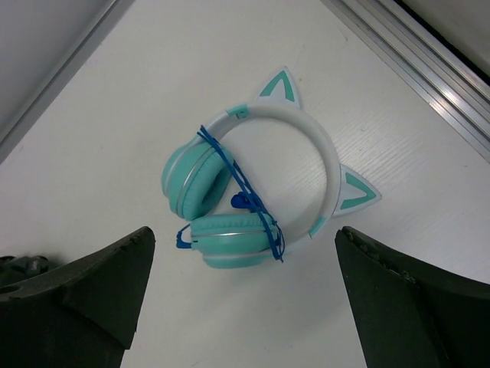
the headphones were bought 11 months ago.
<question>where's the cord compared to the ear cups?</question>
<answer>the cord is lying across the top of the ear cups.</answer>
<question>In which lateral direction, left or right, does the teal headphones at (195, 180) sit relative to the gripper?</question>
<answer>Hmm, left.</answer>
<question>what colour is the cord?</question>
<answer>blue</answer>
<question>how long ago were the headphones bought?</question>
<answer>11 months ago</answer>
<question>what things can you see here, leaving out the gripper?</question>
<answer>cat-ear headphones and a cord on a table</answer>
